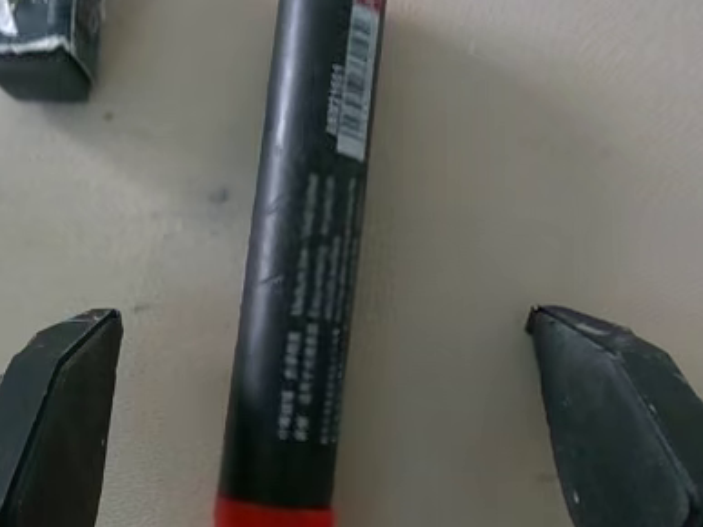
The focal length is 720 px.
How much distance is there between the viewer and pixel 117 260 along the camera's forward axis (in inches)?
4.53

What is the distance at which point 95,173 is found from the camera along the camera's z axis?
116 millimetres

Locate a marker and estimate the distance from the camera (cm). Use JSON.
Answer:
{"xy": [309, 224], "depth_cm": 10.5}

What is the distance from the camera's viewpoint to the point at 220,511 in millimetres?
102

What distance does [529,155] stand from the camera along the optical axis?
12.2 cm

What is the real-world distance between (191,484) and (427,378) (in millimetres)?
42

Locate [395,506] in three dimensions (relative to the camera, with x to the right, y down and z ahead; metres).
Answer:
(0.007, 0.039, 0.114)

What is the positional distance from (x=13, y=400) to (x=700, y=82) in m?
0.116

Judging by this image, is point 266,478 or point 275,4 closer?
point 266,478

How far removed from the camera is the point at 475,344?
118 millimetres

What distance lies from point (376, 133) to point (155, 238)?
42 mm

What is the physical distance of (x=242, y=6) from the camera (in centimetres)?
12.3

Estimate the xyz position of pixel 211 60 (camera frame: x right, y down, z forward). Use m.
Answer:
(-0.024, -0.034, 0.121)

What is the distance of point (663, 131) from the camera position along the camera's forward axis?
0.406ft

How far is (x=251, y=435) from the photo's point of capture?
10.1 cm

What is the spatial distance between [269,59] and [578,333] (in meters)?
0.067
